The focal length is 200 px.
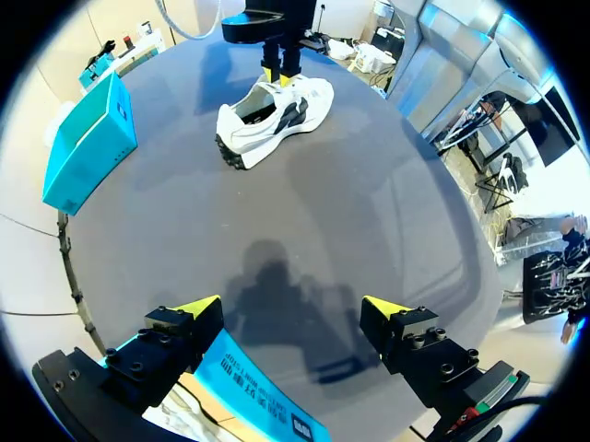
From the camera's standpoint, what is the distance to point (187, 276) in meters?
0.288

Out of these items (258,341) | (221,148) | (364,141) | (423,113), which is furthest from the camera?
(423,113)

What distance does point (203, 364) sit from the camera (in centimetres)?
15.5

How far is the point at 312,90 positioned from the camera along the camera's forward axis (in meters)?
0.322

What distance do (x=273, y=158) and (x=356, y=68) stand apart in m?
2.238

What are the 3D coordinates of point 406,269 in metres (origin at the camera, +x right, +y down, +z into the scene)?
(0.216, 0.084, 0.322)

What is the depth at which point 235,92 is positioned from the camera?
0.393 meters

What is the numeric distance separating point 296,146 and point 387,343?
362mm

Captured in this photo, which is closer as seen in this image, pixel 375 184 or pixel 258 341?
pixel 258 341

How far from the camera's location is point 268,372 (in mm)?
260

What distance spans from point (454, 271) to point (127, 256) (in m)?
0.712

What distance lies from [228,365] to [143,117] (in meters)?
0.615

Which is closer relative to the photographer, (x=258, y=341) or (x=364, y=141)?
(x=258, y=341)

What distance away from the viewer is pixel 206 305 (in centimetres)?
8.8

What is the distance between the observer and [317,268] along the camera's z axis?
31.0 cm

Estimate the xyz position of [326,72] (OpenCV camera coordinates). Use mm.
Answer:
(100, -456, 442)

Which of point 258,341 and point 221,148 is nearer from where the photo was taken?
point 258,341

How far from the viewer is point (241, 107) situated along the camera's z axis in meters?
0.285

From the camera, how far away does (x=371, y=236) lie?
0.331 m

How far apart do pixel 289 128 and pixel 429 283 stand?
418 millimetres

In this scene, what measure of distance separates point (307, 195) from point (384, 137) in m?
0.253

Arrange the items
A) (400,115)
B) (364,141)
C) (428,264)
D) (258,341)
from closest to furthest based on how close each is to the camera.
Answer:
(258,341), (428,264), (364,141), (400,115)

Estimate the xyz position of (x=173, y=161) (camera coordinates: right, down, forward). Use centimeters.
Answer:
(-24.9, -13.3, 33.5)
